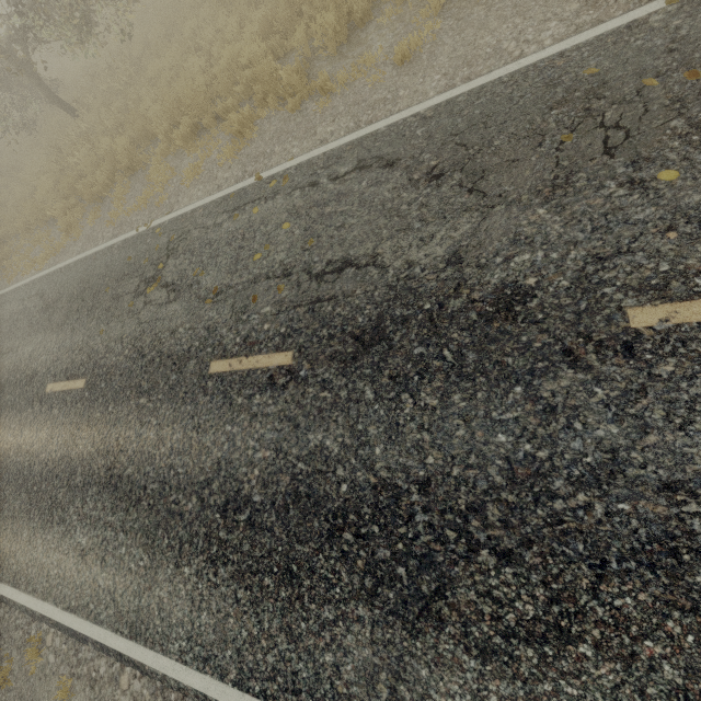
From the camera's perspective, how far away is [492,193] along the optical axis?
154 inches

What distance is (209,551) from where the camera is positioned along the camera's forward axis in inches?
167

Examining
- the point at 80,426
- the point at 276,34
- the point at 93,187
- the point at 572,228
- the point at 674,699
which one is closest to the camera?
the point at 674,699

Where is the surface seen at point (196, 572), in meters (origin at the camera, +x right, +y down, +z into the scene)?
(-1.87, 2.70, 4.27)

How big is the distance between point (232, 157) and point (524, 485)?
7.83 meters

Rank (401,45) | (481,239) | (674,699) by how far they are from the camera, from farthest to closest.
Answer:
(401,45) → (481,239) → (674,699)

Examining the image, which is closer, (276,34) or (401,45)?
(401,45)

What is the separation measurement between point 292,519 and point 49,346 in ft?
25.7

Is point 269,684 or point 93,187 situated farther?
point 93,187

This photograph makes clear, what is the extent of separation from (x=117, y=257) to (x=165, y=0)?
11656 mm

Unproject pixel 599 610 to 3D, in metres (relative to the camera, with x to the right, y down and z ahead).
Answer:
(1.77, 1.85, 2.50)

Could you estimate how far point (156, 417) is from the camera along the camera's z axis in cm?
545

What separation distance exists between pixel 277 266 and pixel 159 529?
4.00m

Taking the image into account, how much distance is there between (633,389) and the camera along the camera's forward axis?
9.05ft

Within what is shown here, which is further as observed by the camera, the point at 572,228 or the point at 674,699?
the point at 572,228

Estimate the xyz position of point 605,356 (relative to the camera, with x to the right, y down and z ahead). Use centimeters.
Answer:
(212, 5, 291)

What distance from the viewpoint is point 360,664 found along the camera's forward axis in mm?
3139

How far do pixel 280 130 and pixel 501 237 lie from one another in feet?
17.4

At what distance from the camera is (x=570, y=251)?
3311mm

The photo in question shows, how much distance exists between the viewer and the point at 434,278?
3.90m

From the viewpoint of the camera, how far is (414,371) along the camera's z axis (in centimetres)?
367

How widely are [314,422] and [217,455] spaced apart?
1.56m

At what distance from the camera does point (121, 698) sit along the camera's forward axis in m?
4.46
